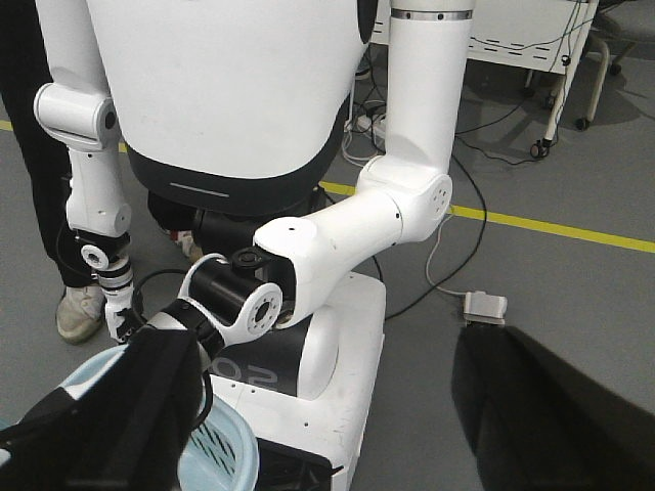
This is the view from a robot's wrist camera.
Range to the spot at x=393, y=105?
approx. 56.9 cm
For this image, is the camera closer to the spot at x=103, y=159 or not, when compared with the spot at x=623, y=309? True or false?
true
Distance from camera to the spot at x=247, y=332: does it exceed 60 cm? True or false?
false
